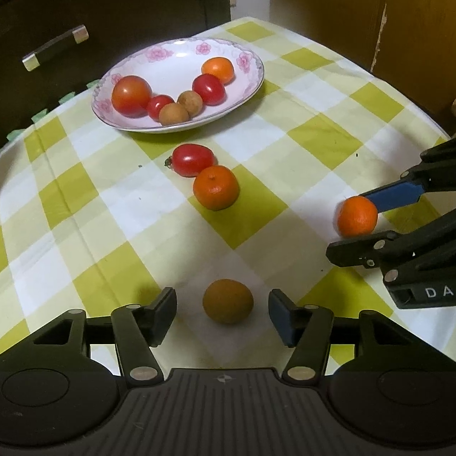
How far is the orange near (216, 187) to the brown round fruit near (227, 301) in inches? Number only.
3.2

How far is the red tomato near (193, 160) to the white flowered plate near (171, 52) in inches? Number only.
7.7

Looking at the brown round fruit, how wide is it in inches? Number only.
1.2

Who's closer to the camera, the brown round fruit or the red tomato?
brown round fruit

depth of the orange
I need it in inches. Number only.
7.3

